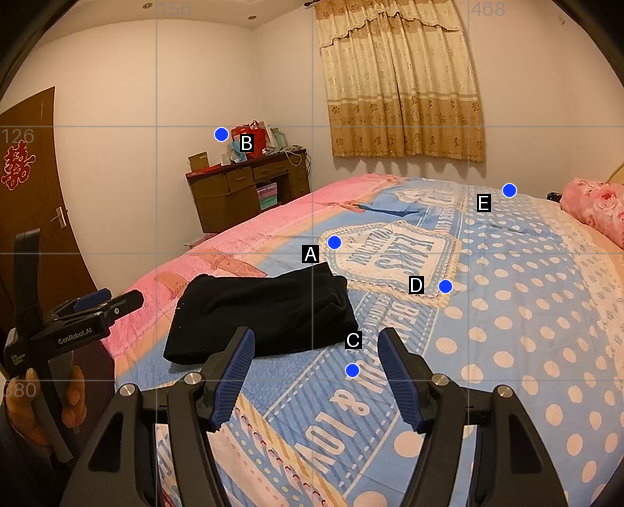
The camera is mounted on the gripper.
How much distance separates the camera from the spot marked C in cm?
27.1 centimetres.
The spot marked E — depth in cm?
151.7 centimetres.
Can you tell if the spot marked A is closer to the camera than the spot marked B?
Yes.
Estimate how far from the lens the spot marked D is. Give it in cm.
38.6 centimetres.
